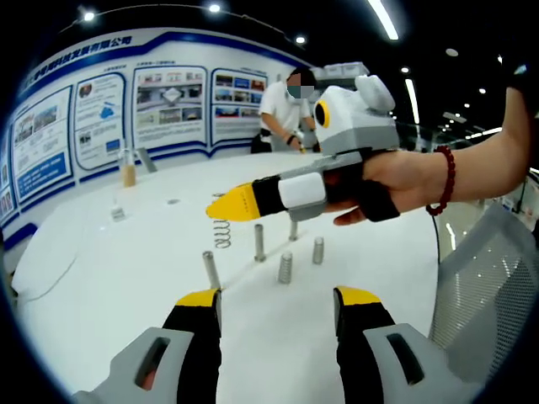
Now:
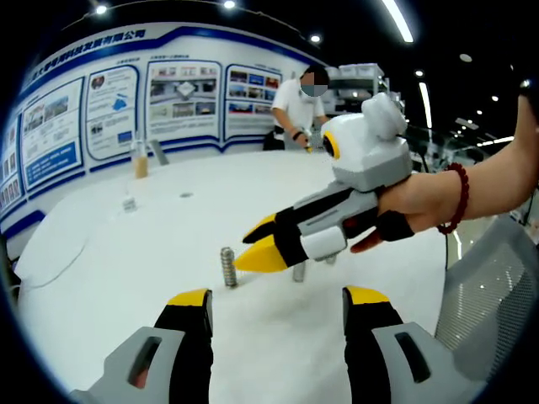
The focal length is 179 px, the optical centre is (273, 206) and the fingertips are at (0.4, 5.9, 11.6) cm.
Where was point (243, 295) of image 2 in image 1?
[229, 297]
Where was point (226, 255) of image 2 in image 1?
[208, 259]
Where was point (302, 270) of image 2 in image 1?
[289, 271]
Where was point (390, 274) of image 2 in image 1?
[380, 271]
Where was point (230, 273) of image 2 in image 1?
[213, 275]
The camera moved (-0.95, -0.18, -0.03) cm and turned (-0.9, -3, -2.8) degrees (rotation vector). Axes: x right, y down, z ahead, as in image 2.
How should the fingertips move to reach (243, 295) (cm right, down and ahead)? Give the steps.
Same point in image 1: (229, 297)
Lens distortion: too large to triangulate
Depth by eye: about 19.4 cm
Right of the camera: about -3.6 cm
Down from the camera: about 10.6 cm
Offset = (right, down, depth) - fingertips = (-3.6, 10.6, 19.4) - (0.4, 5.9, 11.6) = (-4.0, 4.7, 7.8) cm
Between the fingers? no
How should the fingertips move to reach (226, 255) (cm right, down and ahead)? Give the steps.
Same point in image 1: (208, 259)
Lens distortion: small
Corrected for the turn = (208, 259) rotated by (0.9, 3, 2.8) degrees = (216, 252)
Disparity in x = 216 - 226 = -10 px
Pixels from centre = 216 - 273 = -57 px
Depth = (focal length * move right - pixels from centre * move ahead) / disparity = (179 * (-0.95) - (-57) * (-0.03)) / (-10) = (-170.05 - 1.71) / (-10) = -171.76 / (-10) = 17.2 cm
Right of the camera: about -4.8 cm
Down from the camera: about 5.0 cm
Offset = (right, down, depth) - fingertips = (-4.8, 5.0, 17.2) - (0.4, 5.9, 11.6) = (-5.2, -0.9, 5.6) cm
Between the fingers? no
